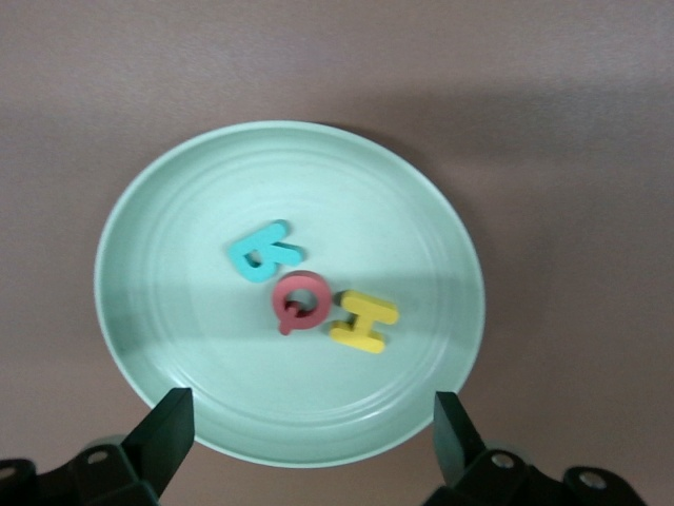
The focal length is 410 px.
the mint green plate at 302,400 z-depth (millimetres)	253
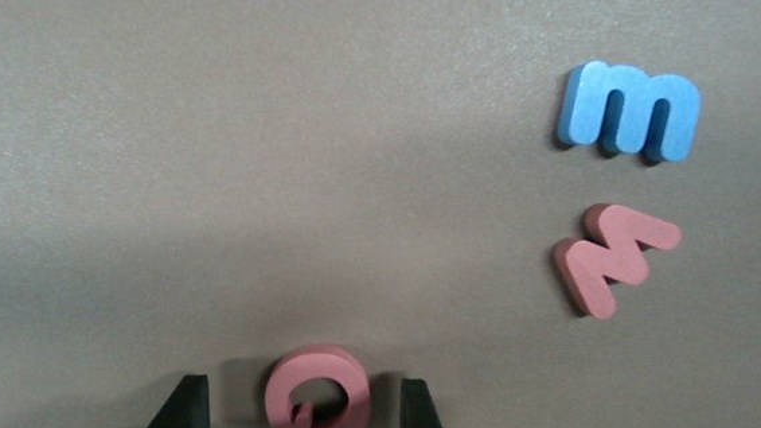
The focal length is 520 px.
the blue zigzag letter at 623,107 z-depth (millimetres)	147
